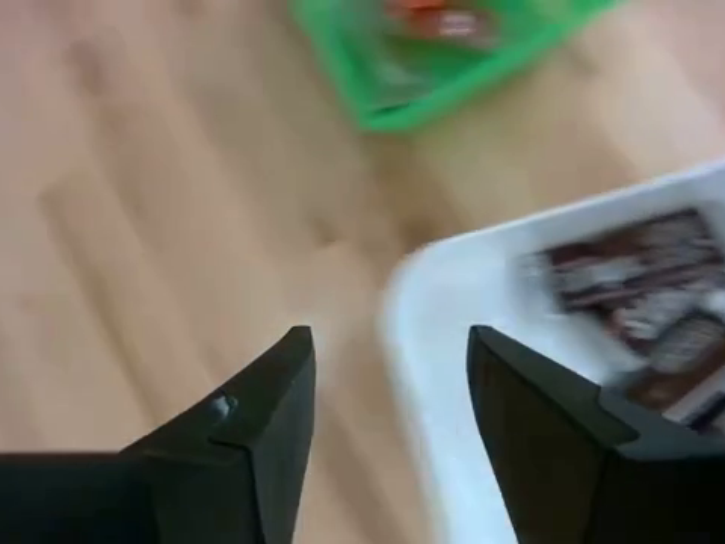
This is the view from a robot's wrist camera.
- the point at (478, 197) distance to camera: 0.23 m
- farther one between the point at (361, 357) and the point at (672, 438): The point at (361, 357)
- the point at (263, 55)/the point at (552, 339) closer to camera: The point at (552, 339)
